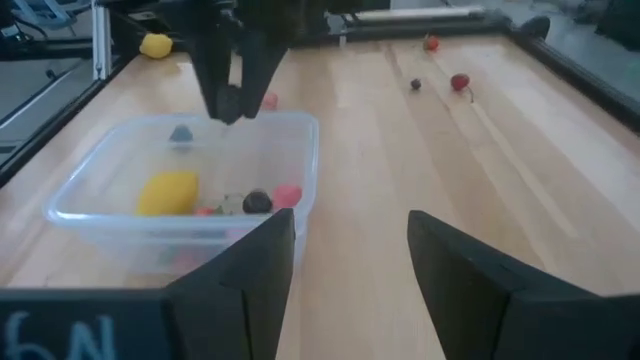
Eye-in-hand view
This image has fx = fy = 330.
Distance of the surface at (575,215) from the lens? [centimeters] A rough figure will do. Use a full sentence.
The estimated depth of the surface at (575,215) from the camera is 28 cm.
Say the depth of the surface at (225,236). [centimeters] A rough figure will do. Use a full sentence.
The surface at (225,236) lies at roughly 20 cm from the camera.
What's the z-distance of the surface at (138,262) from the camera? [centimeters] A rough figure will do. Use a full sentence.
The surface at (138,262) lies at roughly 24 cm from the camera.
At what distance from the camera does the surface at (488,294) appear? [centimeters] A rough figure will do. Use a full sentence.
The distance between the lens and the surface at (488,294) is 6 cm.
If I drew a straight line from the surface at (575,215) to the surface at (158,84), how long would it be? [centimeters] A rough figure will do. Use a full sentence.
The distance of the surface at (575,215) from the surface at (158,84) is about 56 cm.
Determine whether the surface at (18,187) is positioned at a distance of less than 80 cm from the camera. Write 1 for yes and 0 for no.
1
